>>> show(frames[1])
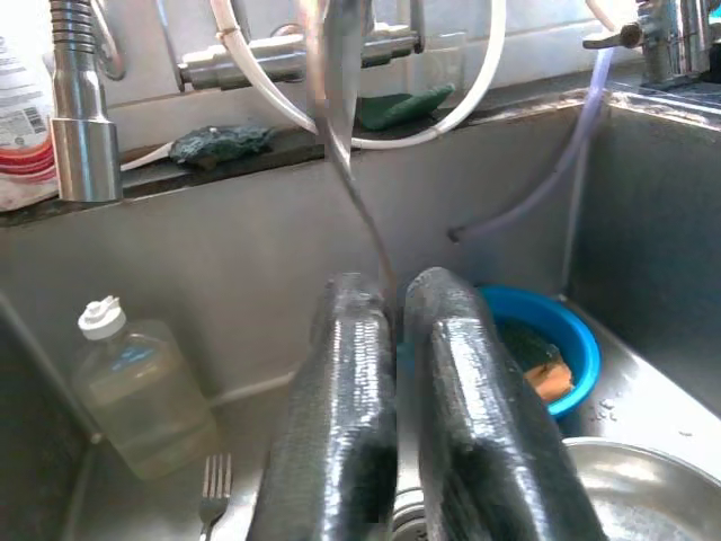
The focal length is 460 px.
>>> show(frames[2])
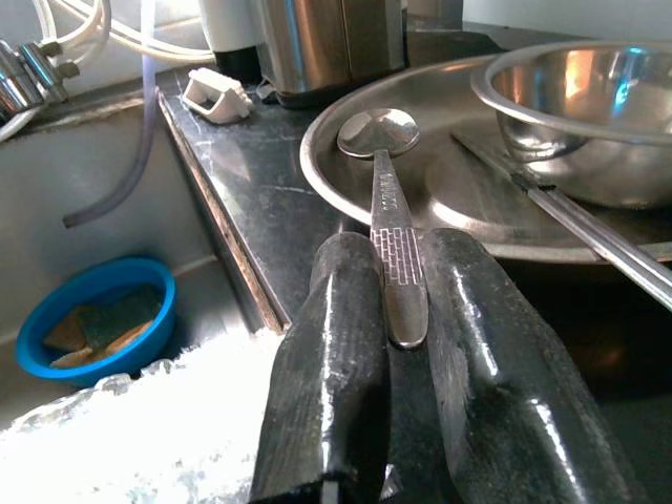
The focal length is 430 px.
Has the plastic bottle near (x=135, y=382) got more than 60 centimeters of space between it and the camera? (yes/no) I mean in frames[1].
no

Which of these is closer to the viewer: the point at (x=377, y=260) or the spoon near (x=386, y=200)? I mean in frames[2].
The point at (x=377, y=260), by the look of it.

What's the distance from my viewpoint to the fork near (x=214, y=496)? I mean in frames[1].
Roughly 34.8 centimeters.

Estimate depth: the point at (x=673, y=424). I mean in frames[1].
I'd estimate 35.5 centimeters.

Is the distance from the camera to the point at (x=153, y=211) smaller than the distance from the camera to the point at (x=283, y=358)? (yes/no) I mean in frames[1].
yes

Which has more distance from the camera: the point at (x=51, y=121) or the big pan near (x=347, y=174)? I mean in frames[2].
Looks like the point at (x=51, y=121).

